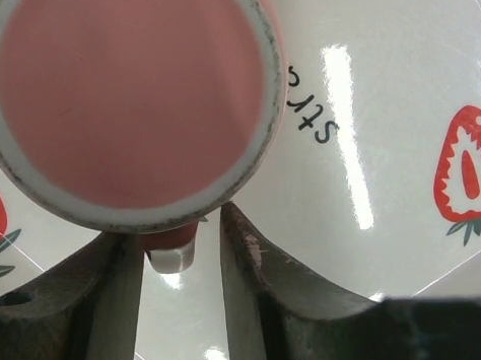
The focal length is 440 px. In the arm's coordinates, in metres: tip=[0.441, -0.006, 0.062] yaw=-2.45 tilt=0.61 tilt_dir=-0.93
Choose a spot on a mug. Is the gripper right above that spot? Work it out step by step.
Mug: at (130, 69)
Going straight down, the gripper lands at: (180, 212)
Error right in the image ≈ -0.011 m
Error up in the image ≈ 0.051 m
Image right, in the arm's axes = (cos(yaw), sin(yaw)) = (cos(-2.45), sin(-2.45)) = (-0.770, -0.638)
Image up, in the arm's axes = (-sin(yaw), cos(yaw)) = (0.638, -0.770)
Move = error right × image right + error up × image up = -0.011 × (-0.770, -0.638) + 0.051 × (0.638, -0.770) = (0.041, -0.032) m
Goal = tip + move = (0.441, -0.006) + (0.041, -0.032) = (0.482, -0.038) m
Length of the move = √(0.041² + (-0.032)²) = 0.052 m
Lined up (within 0.02 m)? 0.052 ≥ 0.02, so no
